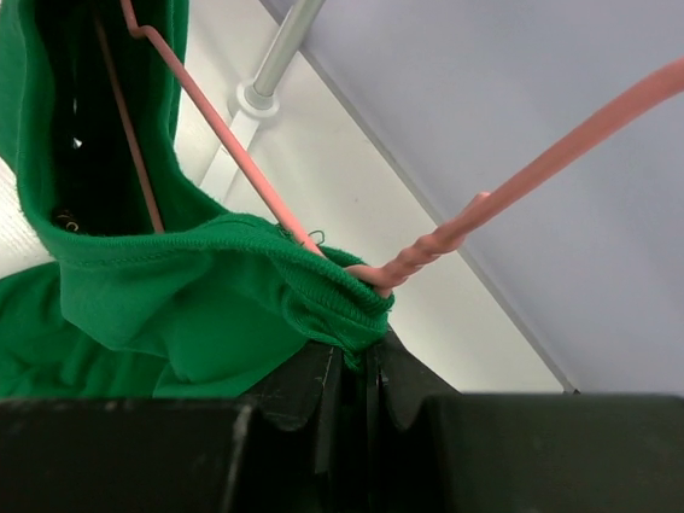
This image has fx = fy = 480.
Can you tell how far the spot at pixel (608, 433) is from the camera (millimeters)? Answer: Approx. 32mm
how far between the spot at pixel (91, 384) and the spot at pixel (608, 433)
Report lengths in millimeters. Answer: Approx. 459mm
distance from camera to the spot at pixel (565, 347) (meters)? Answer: Approx. 0.735m
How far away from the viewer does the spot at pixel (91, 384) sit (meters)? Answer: Approx. 0.413m
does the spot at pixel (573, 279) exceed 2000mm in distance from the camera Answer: No
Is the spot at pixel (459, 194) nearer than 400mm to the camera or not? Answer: No
